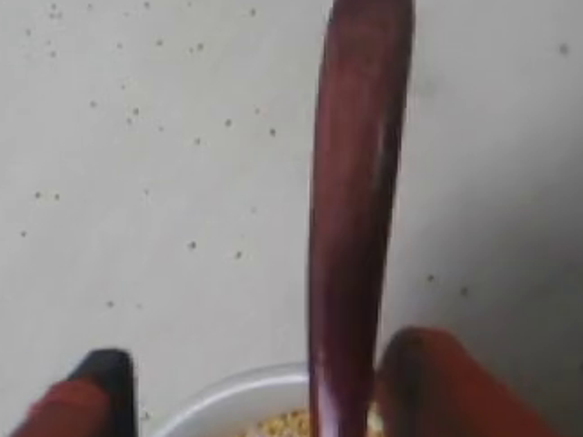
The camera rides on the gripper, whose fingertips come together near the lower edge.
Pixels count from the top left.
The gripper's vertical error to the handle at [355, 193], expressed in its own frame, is 26 millimeters up.
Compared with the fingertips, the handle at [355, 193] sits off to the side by 13 millimeters right.
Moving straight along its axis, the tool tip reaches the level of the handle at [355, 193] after 17 millimeters.
